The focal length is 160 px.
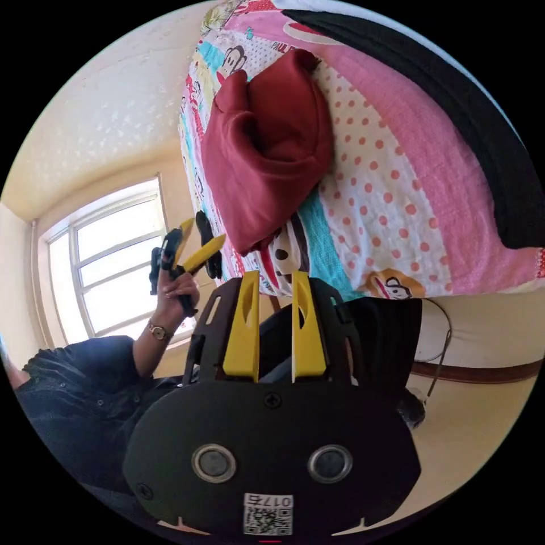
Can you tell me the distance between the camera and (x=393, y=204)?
9.5 cm

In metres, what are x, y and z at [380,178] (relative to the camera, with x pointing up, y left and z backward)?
(0.082, -0.088, -0.096)

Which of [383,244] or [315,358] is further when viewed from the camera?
[383,244]

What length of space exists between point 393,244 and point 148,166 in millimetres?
2052

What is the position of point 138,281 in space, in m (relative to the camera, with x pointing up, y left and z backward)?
(-0.020, 1.327, -1.255)

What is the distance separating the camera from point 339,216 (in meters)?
0.146

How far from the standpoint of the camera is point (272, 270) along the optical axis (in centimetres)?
28.9

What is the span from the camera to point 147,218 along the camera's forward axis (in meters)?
1.313

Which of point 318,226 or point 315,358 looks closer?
point 315,358

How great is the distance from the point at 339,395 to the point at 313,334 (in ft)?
0.108

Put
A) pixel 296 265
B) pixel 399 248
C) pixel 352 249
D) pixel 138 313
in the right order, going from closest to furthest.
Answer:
pixel 399 248 < pixel 352 249 < pixel 296 265 < pixel 138 313

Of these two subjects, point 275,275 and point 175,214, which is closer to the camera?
point 275,275

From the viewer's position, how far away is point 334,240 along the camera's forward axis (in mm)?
161

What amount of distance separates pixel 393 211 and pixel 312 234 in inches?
3.88

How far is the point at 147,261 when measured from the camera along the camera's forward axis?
4.260 feet

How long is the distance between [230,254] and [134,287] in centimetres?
142.8

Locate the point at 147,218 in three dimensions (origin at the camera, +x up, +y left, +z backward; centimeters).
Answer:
(65.1, 132.6, -131.7)

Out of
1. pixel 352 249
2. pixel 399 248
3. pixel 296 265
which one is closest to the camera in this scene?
pixel 399 248

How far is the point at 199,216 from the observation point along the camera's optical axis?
750 millimetres

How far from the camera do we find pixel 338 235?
0.155 m

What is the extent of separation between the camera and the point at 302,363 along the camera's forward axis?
0.062 m

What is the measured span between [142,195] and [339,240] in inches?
79.93

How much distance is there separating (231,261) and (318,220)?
42.9 cm
